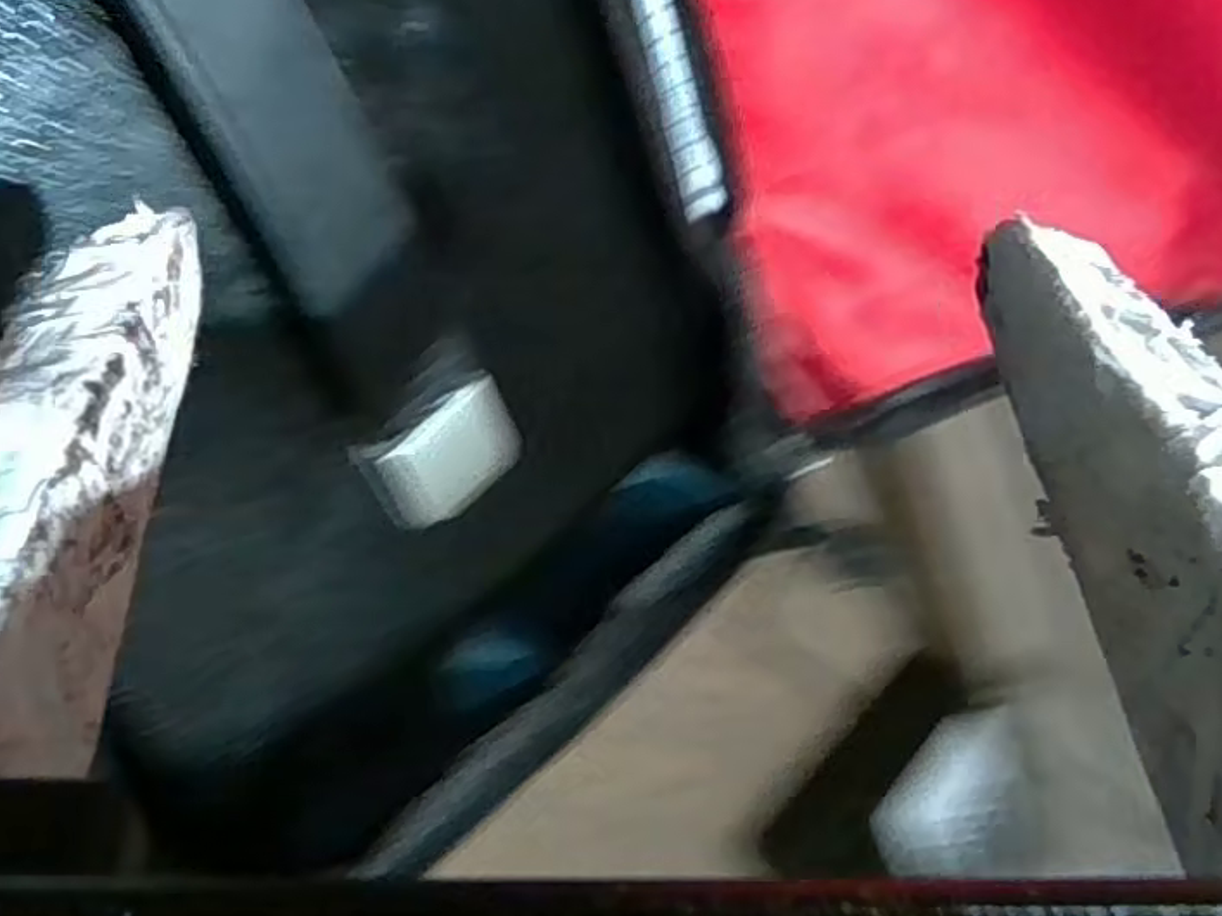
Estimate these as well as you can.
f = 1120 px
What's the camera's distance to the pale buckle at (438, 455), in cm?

24.6cm, roughly.

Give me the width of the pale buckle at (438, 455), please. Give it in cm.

It measures about 3.4cm.

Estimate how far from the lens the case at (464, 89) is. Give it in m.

0.235m, roughly.

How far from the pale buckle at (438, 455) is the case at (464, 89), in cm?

Approximately 7.9cm.

